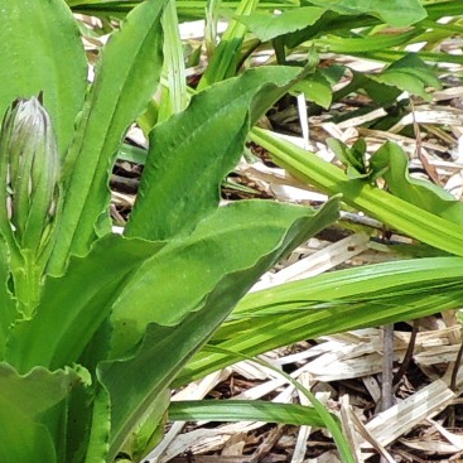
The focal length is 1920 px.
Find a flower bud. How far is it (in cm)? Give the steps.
Location: (28, 172)
Opposite edges: (27, 99), (29, 254)
Size in the image = √((29 - 27)² + (254 - 99)²) = 155 px
True size ≈ 4.5 cm
Distance from the camera = focal length · true size / size in the image = 1920 · 4.5 / 155 = 55.7 cm
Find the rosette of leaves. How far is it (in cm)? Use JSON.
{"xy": [52, 338], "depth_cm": 57.1}
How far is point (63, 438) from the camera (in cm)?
58.5
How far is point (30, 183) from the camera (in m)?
0.554
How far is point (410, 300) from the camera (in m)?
0.790
